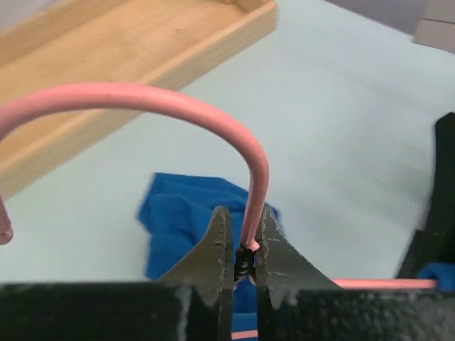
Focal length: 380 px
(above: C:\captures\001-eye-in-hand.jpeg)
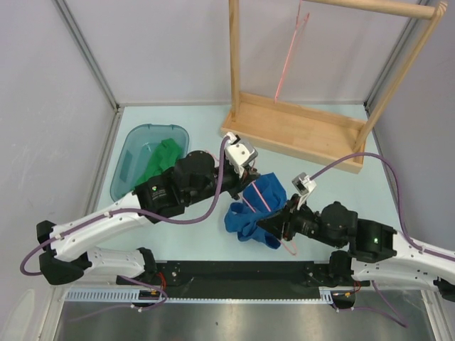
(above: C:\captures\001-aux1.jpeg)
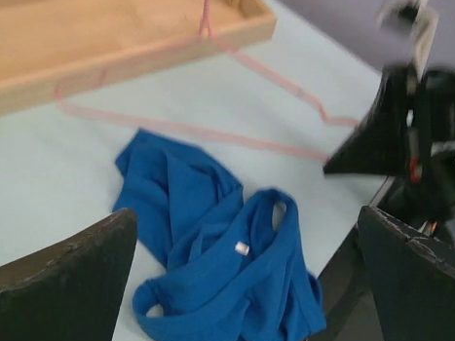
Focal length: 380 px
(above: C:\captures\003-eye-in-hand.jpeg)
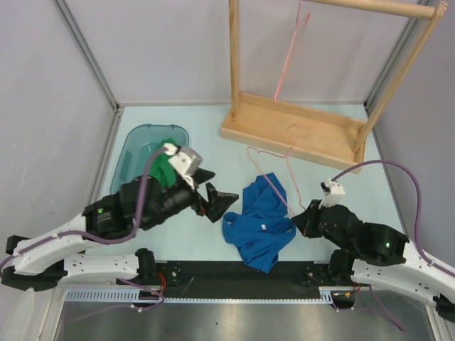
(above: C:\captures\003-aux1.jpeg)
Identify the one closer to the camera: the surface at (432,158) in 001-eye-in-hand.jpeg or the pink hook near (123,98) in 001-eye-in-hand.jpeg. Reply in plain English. The pink hook near (123,98) in 001-eye-in-hand.jpeg, by the look of it.
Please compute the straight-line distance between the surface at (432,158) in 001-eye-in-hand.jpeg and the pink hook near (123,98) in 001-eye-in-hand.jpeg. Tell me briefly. About 54.6 centimeters.
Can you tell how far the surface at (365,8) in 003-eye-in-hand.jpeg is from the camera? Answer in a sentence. Its depth is about 73.7 centimeters.
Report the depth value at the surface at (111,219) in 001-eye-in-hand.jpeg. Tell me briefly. Roughly 51.5 centimeters from the viewpoint.
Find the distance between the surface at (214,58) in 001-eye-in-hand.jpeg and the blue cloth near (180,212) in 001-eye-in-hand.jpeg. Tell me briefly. Estimated: 25.7 centimeters.
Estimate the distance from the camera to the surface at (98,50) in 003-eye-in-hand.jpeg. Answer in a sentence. It's 64.7 centimeters away.
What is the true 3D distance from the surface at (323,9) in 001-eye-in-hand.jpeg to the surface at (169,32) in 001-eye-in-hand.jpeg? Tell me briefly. About 27.7 centimeters apart.
